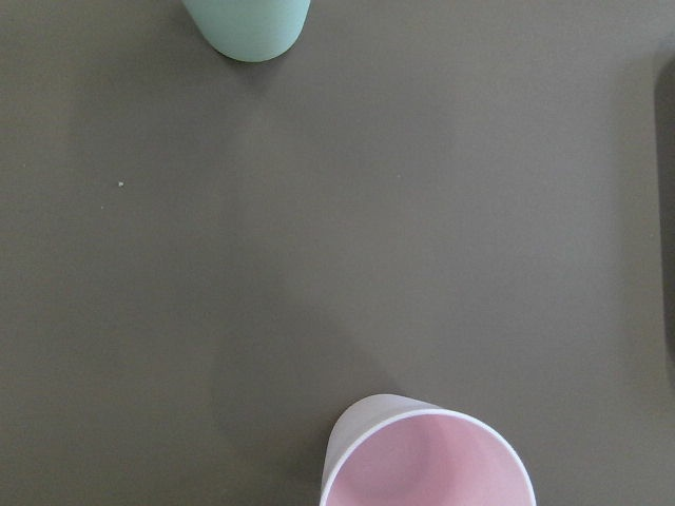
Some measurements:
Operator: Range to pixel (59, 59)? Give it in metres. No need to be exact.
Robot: 0.25m
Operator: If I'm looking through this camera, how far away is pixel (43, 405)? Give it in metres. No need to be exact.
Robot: 0.24m
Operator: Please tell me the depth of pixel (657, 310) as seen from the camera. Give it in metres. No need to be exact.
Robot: 0.27m
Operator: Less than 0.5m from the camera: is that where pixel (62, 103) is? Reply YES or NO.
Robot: YES
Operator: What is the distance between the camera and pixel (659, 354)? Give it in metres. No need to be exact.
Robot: 0.27m
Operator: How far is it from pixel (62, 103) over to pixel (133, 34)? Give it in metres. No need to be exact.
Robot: 0.05m
